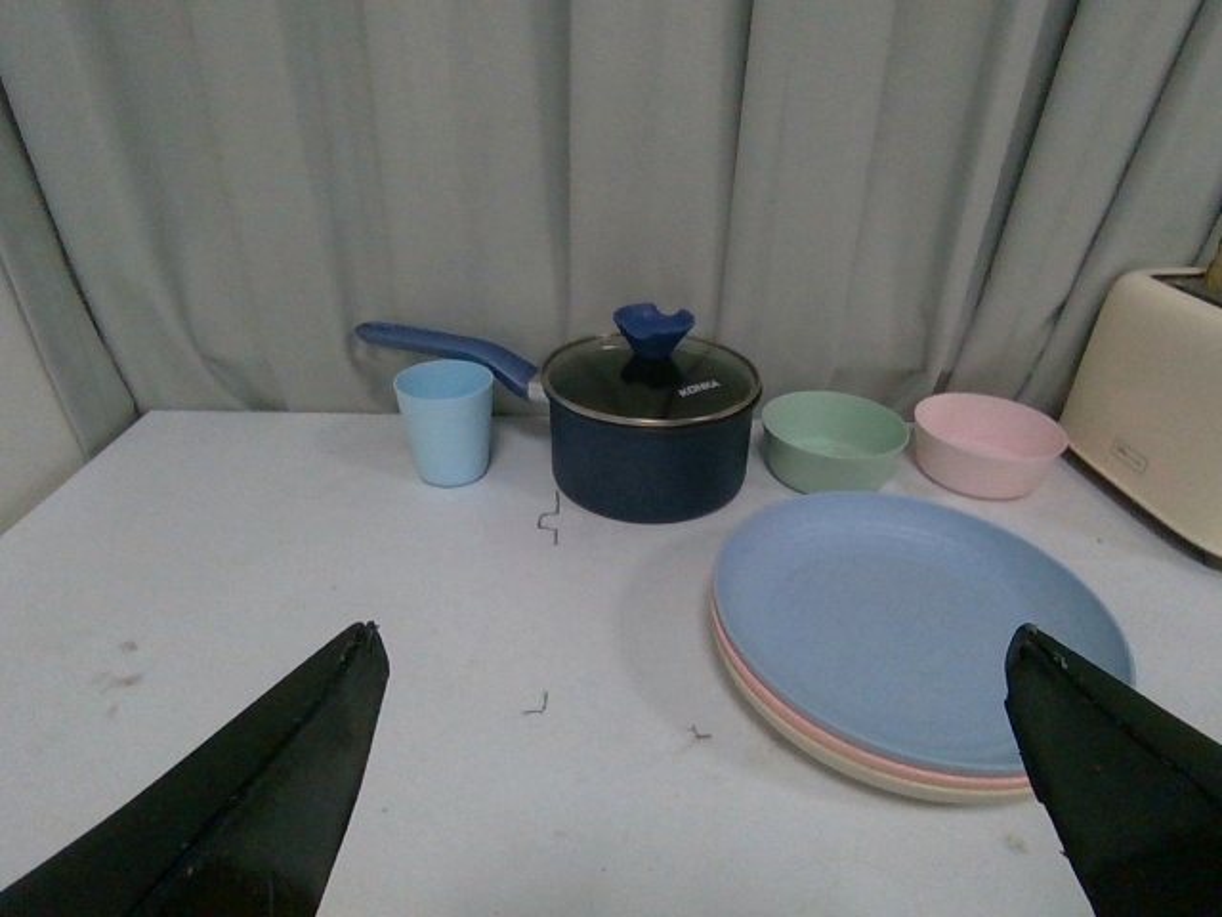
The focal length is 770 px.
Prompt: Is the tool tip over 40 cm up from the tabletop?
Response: Nope

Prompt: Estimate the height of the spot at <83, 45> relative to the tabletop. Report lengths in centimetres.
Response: Approximately 30.5 cm

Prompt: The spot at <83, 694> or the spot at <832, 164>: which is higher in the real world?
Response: The spot at <832, 164>

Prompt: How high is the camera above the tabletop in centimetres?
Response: Approximately 32.6 cm

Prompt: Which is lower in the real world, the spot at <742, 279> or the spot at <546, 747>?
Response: The spot at <546, 747>

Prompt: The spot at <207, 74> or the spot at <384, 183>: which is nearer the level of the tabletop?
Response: The spot at <384, 183>

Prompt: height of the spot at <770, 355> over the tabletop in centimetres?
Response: Approximately 7.3 cm

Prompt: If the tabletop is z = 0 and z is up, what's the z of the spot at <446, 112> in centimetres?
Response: Approximately 26.7 cm

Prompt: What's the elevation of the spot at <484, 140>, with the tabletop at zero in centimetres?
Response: Approximately 24.8 cm

